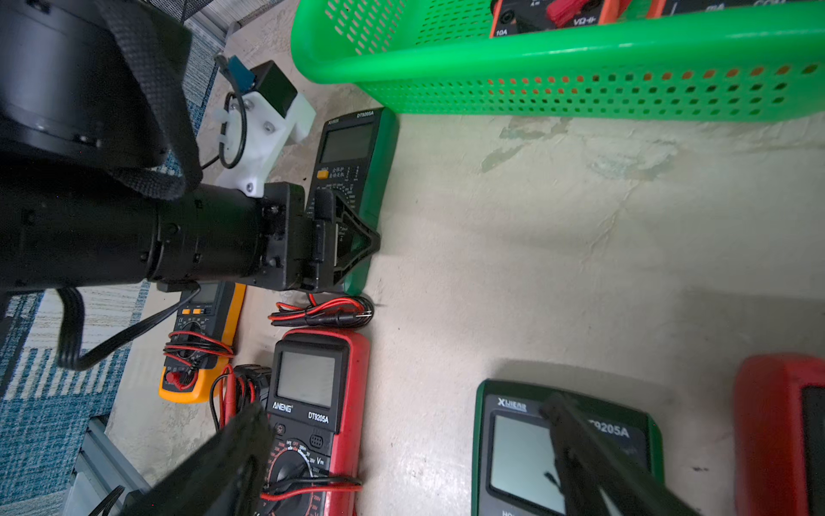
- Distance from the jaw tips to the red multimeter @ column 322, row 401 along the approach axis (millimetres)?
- approx. 90 millimetres
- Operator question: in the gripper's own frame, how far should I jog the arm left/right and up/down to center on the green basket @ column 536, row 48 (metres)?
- right 0.057 metres, then up 0.107 metres
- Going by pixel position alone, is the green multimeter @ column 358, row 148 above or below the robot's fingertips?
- above
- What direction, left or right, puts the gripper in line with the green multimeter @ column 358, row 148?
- left
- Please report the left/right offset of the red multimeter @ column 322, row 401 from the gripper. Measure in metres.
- left 0.067 metres
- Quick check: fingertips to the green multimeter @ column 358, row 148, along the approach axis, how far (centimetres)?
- approx. 23.2 centimetres
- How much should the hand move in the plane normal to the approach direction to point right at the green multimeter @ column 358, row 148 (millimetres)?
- left 50 millimetres, then up 49 millimetres
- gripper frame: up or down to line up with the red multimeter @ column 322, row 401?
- down
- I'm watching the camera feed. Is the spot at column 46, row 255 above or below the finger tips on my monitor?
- above
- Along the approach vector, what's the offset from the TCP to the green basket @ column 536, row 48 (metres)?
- approx. 0.093 metres
